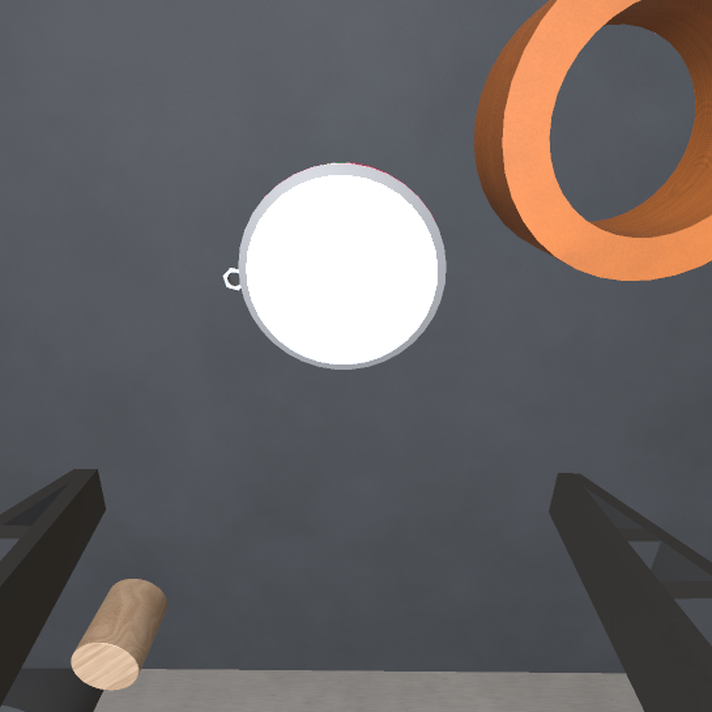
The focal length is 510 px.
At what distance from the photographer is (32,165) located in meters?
0.225

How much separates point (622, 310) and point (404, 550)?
0.178 meters

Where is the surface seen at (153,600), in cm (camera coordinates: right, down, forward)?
(-12.1, 14.6, 30.6)

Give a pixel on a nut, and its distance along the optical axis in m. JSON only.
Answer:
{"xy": [229, 280], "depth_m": 0.240}

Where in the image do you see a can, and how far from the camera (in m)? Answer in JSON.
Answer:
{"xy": [342, 265], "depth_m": 0.205}

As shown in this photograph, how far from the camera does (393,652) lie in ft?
1.091

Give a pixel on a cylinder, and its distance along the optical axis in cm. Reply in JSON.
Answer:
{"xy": [120, 635], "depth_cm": 27.7}

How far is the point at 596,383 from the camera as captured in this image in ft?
0.855

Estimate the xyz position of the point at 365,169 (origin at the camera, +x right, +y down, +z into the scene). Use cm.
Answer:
(0.3, -7.1, 19.4)

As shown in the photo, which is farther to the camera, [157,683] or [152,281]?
[157,683]

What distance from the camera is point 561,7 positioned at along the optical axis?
0.528 feet

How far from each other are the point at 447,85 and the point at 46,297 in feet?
0.682

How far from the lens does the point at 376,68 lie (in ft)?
0.689

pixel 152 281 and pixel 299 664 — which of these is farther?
pixel 299 664

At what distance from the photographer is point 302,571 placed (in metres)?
0.308

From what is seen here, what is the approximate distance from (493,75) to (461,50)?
0.72 inches

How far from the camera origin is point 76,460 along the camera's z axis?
28.1cm

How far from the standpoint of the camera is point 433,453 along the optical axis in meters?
0.277

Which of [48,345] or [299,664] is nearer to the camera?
[48,345]

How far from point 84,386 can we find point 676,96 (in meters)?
0.304
